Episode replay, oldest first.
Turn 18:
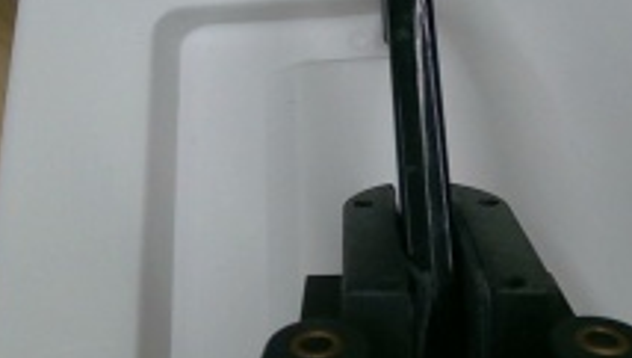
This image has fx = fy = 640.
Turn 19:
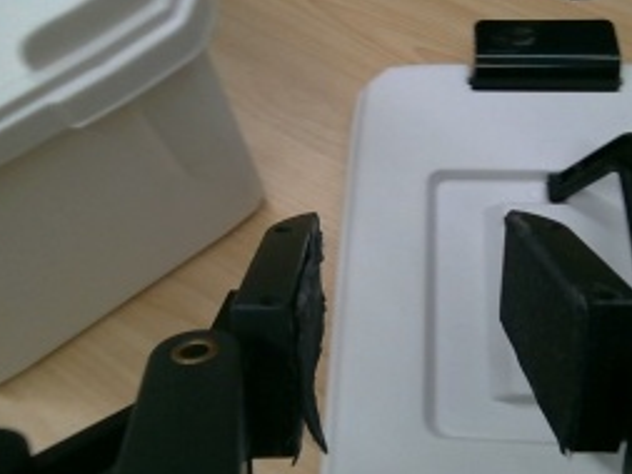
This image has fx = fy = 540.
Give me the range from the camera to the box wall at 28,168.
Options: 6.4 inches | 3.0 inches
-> 6.4 inches
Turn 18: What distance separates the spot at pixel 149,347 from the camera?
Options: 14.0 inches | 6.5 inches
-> 6.5 inches
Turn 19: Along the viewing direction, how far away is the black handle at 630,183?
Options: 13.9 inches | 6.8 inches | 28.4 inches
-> 6.8 inches
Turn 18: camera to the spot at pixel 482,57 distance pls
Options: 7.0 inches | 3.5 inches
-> 7.0 inches
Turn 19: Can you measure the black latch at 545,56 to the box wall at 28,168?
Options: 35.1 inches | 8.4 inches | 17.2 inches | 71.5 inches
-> 8.4 inches
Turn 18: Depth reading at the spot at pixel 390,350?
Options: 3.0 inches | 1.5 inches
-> 3.0 inches
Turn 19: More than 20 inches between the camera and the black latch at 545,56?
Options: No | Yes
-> No
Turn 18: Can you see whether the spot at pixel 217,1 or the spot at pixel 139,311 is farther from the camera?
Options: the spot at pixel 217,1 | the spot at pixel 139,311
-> the spot at pixel 217,1
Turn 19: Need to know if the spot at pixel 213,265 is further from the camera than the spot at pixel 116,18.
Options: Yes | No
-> Yes
